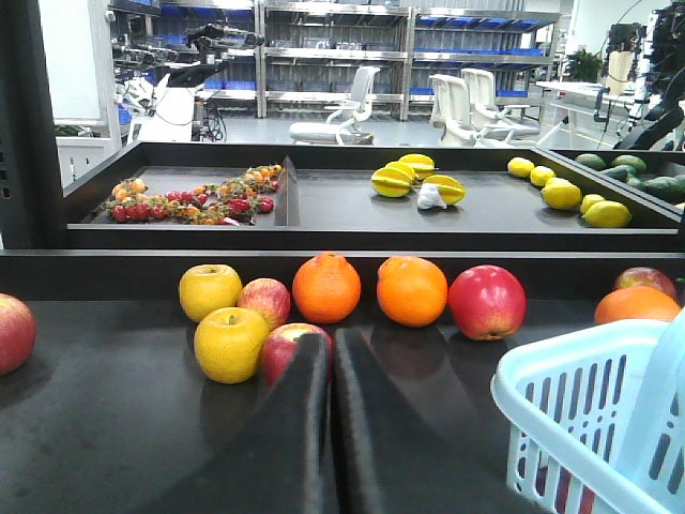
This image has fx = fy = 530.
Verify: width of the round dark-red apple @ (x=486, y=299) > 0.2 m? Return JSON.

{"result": false}

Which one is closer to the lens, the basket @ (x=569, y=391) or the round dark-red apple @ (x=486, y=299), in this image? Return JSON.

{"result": "basket"}

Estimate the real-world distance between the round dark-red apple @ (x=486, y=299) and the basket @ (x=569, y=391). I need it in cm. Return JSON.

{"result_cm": 24.8}

